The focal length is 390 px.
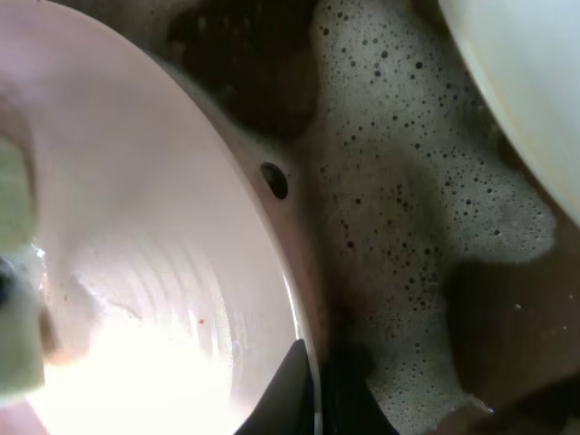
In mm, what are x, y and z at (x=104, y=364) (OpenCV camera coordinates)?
(-64, 51, 140)

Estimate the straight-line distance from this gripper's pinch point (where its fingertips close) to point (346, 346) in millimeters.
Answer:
8

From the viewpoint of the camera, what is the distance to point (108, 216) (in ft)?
0.415

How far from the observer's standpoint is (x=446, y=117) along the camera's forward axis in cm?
7.7

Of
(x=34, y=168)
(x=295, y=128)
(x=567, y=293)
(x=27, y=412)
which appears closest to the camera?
(x=567, y=293)

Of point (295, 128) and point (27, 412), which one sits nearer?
point (295, 128)

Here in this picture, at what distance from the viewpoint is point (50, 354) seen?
15.4 centimetres

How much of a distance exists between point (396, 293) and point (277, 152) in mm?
44

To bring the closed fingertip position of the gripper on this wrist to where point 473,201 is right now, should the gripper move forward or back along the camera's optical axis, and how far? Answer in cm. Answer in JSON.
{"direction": "back", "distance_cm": 1.8}

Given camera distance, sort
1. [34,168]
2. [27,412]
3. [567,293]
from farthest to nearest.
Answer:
[27,412] > [34,168] > [567,293]

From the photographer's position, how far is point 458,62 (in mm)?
74

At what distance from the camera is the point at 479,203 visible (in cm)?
7.7

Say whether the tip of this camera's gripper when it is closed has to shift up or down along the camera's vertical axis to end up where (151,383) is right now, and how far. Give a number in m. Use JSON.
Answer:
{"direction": "down", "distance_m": 0.019}

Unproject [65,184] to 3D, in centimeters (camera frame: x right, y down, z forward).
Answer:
(-7.3, -1.1, 13.4)

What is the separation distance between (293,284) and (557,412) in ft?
0.207

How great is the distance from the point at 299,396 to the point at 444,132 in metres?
0.057

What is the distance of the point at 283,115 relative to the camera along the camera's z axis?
9.4 centimetres

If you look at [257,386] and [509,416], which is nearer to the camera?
[509,416]

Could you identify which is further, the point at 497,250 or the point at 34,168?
the point at 34,168

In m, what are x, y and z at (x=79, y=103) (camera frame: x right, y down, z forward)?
(-0.063, -0.034, 0.122)

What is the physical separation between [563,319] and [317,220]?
55mm

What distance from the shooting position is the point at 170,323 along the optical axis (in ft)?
0.398

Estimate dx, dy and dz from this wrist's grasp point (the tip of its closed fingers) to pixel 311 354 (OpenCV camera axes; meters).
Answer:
(-0.002, -0.002, -0.002)

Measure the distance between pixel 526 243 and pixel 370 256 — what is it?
0.032 m

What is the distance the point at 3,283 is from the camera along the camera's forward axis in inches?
5.74

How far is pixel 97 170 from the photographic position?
12.5 centimetres

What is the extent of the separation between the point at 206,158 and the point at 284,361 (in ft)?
0.179
